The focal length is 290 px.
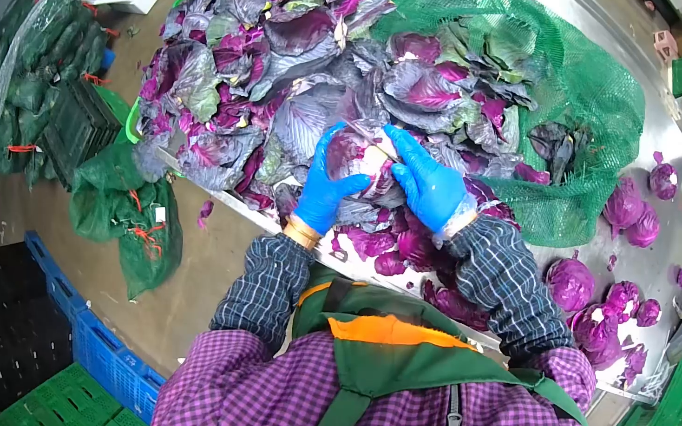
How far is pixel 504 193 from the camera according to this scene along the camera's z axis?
0.468 meters

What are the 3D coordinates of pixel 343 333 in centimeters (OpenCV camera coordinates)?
(0.1, 10.9, 24.4)

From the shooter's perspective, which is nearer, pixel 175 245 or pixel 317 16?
pixel 317 16

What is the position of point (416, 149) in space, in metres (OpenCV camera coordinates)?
(0.094, -0.080, 0.343)

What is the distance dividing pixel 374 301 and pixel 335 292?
0.268ft

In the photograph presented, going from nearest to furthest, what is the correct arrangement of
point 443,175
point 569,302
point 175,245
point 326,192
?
point 443,175, point 326,192, point 569,302, point 175,245

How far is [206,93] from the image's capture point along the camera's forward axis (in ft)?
1.598

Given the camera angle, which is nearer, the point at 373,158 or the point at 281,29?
the point at 373,158

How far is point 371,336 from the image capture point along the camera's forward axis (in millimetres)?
241

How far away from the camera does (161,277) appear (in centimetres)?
119.3

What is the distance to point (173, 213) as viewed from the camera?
127.3 centimetres

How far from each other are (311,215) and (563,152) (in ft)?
1.728

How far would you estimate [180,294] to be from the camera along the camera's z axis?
4.551 ft

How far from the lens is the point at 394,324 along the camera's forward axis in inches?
10.28

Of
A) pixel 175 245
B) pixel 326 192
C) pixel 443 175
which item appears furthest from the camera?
pixel 175 245

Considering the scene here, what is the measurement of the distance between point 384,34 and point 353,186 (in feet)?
1.158

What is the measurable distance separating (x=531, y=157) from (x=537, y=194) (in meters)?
0.119

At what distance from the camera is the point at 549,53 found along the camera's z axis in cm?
37.5

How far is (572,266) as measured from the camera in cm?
43.7

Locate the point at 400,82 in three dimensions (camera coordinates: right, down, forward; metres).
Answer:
(0.088, -0.198, 0.394)

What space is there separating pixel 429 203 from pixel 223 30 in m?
0.539

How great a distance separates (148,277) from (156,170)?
73.6 cm

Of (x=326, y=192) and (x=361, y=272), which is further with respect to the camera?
(x=361, y=272)
